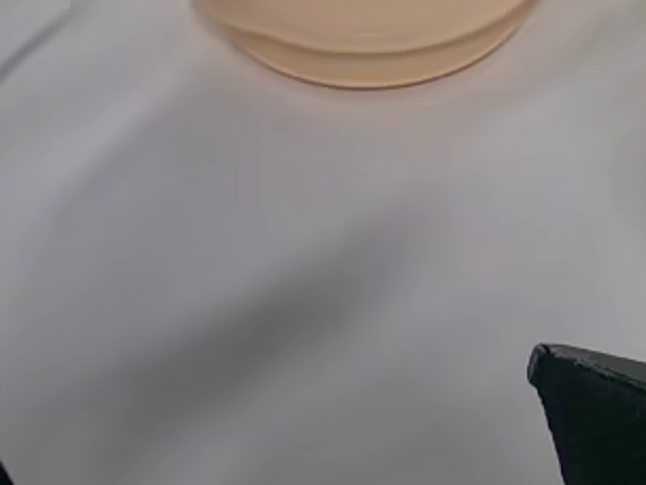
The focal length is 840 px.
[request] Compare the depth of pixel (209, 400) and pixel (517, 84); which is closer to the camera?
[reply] Pixel (209, 400).
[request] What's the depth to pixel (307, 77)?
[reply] 29.4 cm.
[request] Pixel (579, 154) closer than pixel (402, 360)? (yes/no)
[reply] No.
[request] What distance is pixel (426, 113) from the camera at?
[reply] 28.4 cm.
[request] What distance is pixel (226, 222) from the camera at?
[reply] 26.2 cm.
